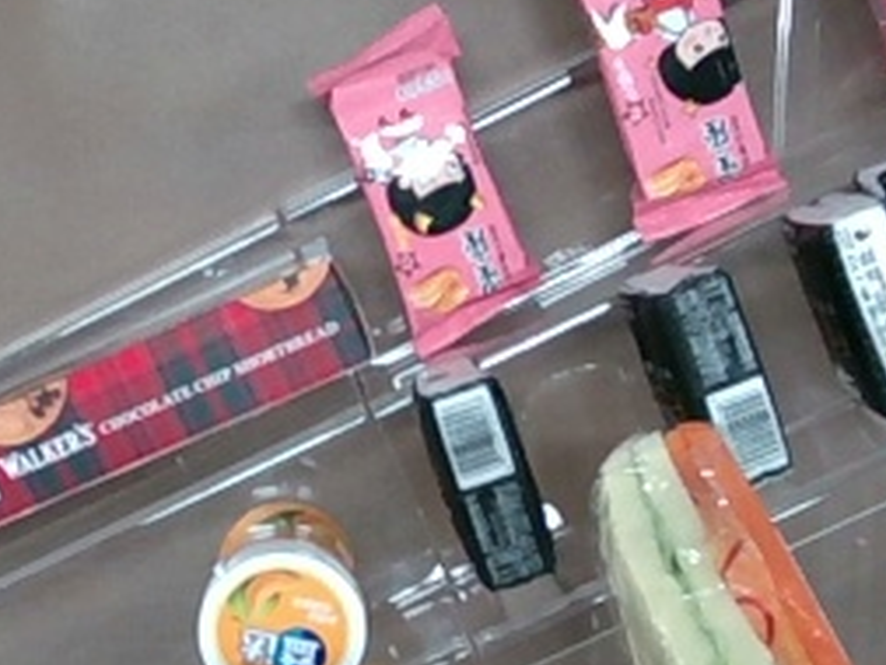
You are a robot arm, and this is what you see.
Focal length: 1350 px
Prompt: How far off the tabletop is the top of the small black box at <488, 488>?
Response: about 0.144 m

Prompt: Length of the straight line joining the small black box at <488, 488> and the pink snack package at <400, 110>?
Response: about 0.154 m

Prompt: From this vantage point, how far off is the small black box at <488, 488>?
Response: about 0.456 m

